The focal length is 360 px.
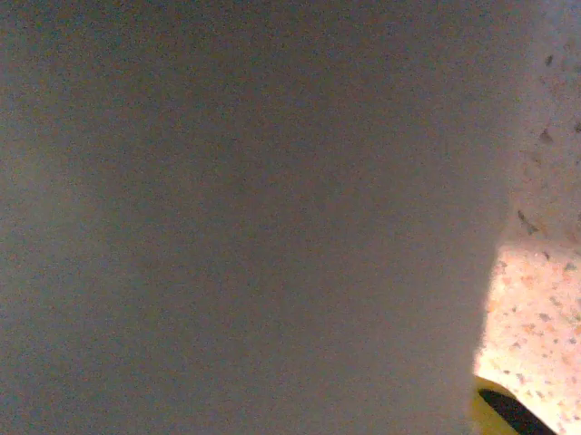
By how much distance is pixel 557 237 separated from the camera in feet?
0.276

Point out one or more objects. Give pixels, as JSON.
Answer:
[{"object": "shaded panel", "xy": [236, 217]}]

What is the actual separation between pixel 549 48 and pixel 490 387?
0.224 ft

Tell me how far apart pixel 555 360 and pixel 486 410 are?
0.188ft

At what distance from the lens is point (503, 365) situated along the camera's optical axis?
115mm

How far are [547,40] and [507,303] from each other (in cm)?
7.0

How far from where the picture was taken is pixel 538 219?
0.284 ft

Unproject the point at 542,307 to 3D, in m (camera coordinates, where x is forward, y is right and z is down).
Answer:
(0.094, 0.067, 0.023)

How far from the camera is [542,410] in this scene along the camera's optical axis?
0.349ft

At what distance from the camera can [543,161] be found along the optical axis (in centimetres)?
8.1

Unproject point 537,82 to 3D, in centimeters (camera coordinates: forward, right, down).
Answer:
(7.6, 5.3, -3.0)

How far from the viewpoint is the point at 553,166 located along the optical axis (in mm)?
79

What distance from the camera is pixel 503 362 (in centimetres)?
11.4

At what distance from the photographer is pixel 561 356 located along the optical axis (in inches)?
3.71
